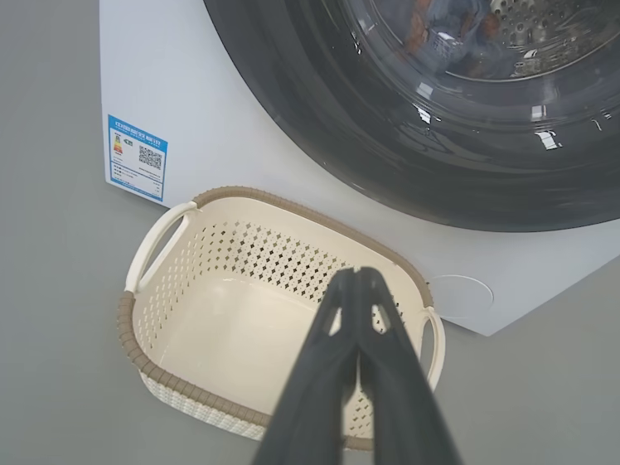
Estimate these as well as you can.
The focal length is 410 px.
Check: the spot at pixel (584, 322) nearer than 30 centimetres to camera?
No.
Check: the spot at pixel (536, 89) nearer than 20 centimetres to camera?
No.
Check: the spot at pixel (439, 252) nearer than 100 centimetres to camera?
Yes.
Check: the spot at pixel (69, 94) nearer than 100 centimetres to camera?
Yes.
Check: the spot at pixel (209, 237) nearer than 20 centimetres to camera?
No.
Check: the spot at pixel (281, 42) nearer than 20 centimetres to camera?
No.
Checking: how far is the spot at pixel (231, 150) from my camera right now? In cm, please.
Roughly 41.9 centimetres.
